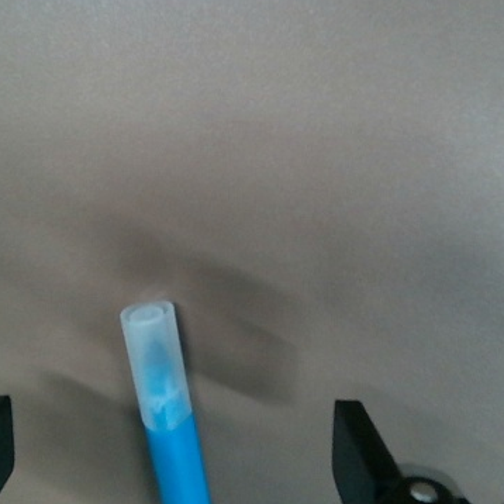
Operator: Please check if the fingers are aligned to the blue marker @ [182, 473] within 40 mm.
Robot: yes
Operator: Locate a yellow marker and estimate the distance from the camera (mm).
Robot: I can't find the yellow marker in this picture.
